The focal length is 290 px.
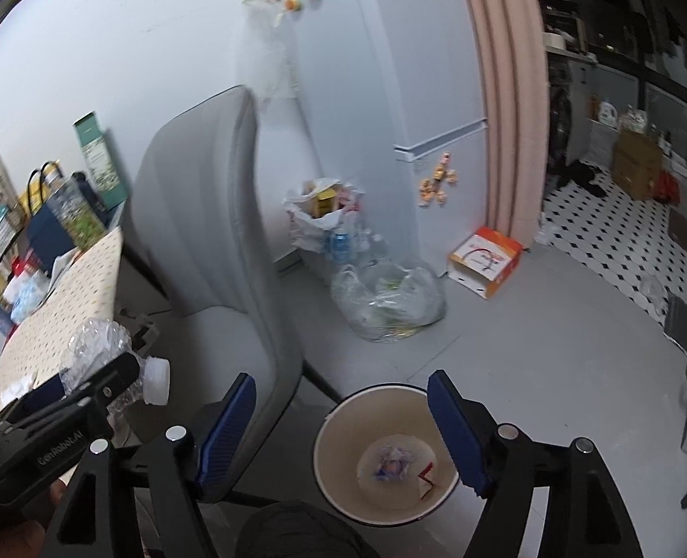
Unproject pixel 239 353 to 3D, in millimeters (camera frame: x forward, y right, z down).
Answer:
(563, -215, 152)

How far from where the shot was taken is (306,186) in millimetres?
1149

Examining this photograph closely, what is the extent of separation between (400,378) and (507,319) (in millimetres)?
450

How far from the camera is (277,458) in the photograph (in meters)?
0.765

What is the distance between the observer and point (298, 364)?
53.7 cm

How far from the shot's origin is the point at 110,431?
0.263ft

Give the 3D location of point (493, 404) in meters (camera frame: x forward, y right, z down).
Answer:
(0.741, 0.459, 0.373)

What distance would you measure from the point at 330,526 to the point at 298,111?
4.132ft

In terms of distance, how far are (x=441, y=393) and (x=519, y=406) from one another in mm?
860

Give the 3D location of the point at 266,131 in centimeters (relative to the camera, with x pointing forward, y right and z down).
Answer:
(100.7, -29.8, -58.1)

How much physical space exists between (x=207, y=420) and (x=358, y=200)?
106.5 centimetres

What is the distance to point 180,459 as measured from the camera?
0.061m

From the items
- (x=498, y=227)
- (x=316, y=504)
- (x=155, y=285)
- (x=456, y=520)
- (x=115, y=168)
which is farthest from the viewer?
(x=498, y=227)

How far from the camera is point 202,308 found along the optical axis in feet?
2.248

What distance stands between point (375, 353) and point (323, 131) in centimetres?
82.6

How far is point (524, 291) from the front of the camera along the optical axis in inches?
39.16

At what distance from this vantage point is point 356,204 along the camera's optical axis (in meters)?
1.085

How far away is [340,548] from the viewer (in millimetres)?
241

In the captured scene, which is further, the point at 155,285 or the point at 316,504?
the point at 155,285

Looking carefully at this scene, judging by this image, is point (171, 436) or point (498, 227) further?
point (498, 227)

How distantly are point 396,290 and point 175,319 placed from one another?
25.90 inches

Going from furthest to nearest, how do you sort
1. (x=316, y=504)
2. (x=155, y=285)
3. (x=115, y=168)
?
1. (x=155, y=285)
2. (x=115, y=168)
3. (x=316, y=504)

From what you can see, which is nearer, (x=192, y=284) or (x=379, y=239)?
(x=192, y=284)
